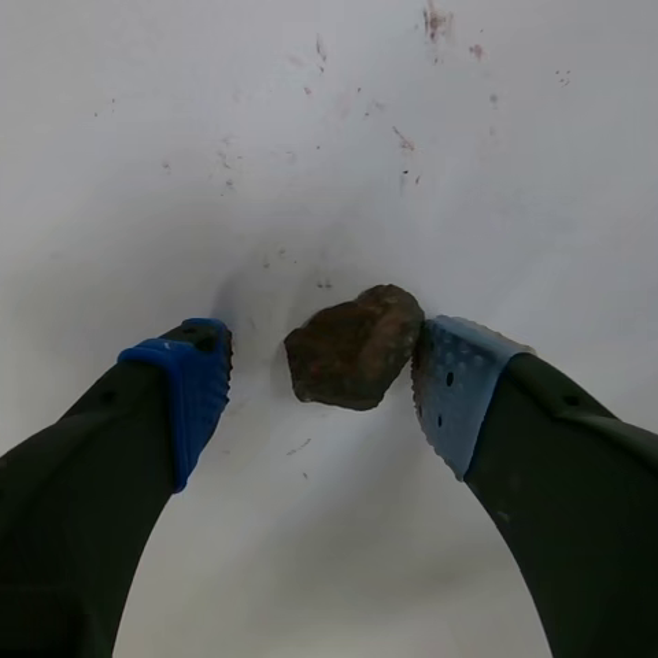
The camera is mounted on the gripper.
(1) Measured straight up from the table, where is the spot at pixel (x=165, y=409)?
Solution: 1.6 cm
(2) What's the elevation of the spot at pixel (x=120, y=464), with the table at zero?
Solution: 3.1 cm
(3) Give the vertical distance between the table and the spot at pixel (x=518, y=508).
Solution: 3.0 cm
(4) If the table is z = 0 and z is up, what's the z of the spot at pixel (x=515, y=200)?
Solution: 0.0 cm
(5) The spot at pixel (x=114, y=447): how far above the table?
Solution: 3.2 cm
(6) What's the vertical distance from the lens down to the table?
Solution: 10.6 cm
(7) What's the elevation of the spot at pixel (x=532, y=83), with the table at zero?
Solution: 0.0 cm
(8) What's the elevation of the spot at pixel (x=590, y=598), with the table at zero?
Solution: 4.7 cm
